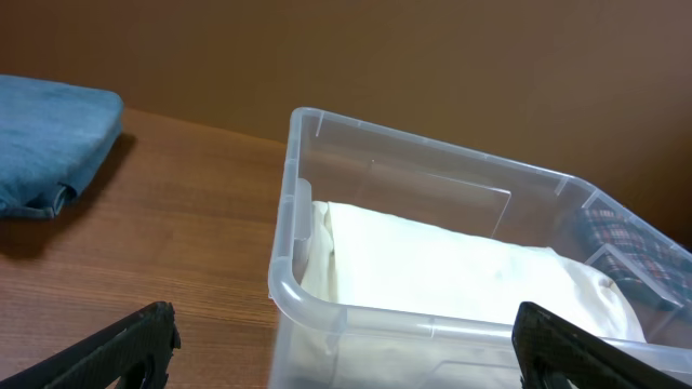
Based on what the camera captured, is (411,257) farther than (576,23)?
No

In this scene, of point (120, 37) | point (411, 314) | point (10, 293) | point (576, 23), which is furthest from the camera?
point (576, 23)

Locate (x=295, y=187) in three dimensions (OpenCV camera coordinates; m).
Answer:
(-0.033, -0.005, 0.220)

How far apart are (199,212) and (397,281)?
0.238m

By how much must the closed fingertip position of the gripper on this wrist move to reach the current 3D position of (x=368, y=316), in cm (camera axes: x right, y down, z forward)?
(1.0, 2.0, 6.1)

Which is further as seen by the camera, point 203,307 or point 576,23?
point 576,23

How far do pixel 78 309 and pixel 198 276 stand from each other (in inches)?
3.46

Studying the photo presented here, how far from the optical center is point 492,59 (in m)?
0.557

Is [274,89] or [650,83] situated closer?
[274,89]

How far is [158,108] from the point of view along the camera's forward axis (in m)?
0.555

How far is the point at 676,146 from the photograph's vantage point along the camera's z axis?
68.1cm

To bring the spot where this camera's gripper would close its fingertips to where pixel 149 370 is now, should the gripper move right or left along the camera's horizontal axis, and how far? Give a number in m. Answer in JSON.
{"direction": "left", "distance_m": 0.047}

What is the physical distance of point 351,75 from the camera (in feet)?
1.811

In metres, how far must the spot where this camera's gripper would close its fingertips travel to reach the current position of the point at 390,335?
0.073

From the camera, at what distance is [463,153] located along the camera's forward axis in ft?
1.342

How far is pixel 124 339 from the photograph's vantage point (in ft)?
0.244

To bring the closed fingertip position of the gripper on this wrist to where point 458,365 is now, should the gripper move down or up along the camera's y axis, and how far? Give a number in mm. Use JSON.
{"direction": "down", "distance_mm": 57}

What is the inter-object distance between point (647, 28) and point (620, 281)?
436 millimetres

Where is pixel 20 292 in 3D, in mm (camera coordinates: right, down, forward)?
(-240, 71, 254)

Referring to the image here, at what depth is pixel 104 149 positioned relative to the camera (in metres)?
0.402

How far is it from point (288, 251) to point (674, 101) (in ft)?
2.595

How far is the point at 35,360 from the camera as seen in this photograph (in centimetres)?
22.0

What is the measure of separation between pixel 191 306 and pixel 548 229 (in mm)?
442

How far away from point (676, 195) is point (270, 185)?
85.9 cm

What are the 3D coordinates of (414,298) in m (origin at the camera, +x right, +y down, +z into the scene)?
(0.051, 0.080, 0.270)

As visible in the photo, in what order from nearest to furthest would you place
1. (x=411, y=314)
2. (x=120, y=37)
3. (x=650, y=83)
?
1. (x=411, y=314)
2. (x=120, y=37)
3. (x=650, y=83)

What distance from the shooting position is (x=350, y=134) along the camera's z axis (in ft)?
1.254
